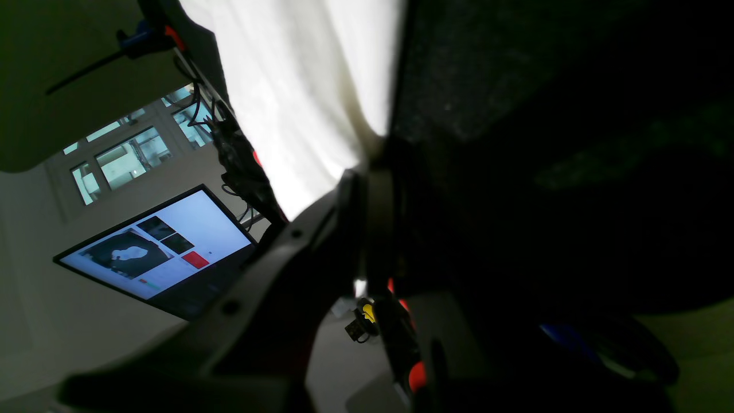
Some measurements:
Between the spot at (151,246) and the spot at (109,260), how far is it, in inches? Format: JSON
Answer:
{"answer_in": 4.6}
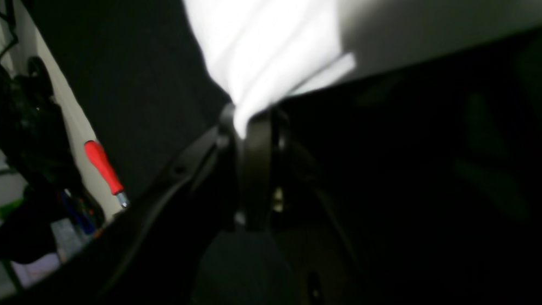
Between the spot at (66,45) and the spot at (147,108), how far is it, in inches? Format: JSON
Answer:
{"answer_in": 7.6}
